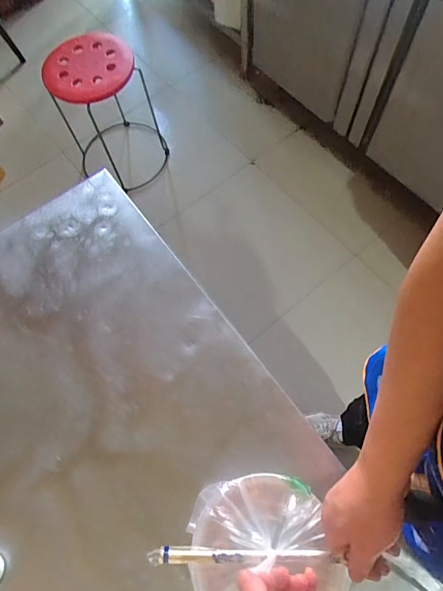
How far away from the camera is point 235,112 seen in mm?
1776

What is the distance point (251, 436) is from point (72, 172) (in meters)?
1.462

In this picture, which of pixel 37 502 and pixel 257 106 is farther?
pixel 257 106

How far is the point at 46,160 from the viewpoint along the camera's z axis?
166.0 cm

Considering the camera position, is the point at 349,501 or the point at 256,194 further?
the point at 256,194

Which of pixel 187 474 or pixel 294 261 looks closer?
pixel 187 474

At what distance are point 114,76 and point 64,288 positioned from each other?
0.875 meters

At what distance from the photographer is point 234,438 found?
22.88 inches

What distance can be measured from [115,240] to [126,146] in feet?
3.374

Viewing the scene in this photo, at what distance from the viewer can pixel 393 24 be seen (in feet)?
3.581

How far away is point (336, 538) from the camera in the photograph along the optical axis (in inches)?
15.82

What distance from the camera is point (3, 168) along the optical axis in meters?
1.650

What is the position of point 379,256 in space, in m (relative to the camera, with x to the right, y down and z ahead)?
(0.600, -0.148, 1.486)

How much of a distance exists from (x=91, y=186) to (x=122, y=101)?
3.546 feet

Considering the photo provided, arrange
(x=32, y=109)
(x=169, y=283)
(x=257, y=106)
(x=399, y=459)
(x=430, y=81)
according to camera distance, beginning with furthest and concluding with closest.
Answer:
(x=32, y=109)
(x=257, y=106)
(x=430, y=81)
(x=169, y=283)
(x=399, y=459)

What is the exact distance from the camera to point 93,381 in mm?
607

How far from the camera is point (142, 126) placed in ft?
5.526

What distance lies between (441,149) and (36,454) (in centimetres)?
138.7

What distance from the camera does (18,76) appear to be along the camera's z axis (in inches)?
73.41

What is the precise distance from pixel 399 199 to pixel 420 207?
0.260 ft

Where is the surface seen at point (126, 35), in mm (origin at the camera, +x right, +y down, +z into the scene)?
(-499, -1358, 2047)

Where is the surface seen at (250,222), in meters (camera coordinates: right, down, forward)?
(0.114, -0.287, 1.544)

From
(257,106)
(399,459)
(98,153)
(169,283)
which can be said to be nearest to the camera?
(399,459)
